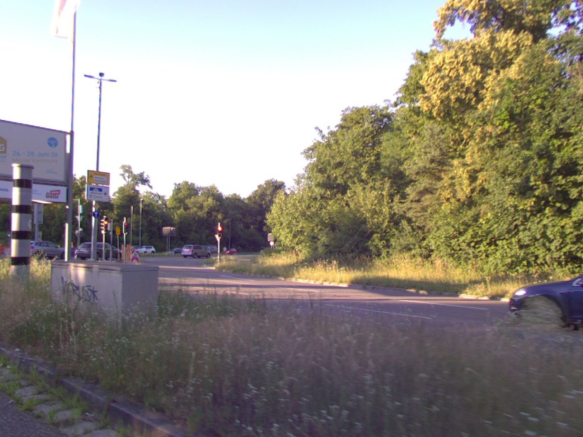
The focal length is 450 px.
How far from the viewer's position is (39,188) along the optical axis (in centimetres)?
1273

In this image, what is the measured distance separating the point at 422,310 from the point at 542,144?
36.8 feet

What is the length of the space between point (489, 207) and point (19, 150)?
22725mm

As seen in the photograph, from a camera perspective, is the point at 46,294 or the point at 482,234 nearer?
the point at 46,294

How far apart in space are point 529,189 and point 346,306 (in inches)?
493

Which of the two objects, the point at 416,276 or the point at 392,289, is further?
the point at 416,276

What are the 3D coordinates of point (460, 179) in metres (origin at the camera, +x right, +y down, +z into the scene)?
(9.21, -2.03, 24.69)

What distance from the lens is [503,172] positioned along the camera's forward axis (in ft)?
76.5

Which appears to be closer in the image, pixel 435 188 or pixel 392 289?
pixel 392 289

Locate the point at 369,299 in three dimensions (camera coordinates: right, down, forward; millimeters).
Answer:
(2469, 2503, 14194)

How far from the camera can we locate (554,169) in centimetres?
1853

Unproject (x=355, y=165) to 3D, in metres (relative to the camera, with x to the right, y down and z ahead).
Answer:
(4.83, -3.88, 34.03)

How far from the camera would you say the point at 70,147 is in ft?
43.9

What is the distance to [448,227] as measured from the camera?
79.8 feet

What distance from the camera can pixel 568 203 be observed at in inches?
753

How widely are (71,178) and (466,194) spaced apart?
62.9ft

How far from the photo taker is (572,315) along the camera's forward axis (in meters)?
8.67

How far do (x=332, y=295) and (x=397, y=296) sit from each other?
2474 millimetres

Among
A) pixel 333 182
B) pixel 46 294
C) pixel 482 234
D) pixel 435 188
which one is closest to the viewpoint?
pixel 46 294

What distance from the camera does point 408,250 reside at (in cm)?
2739

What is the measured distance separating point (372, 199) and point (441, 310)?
18.5 meters

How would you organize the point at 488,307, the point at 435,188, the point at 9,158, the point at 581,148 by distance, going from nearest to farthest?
the point at 9,158
the point at 488,307
the point at 581,148
the point at 435,188

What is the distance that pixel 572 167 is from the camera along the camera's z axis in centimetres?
1941
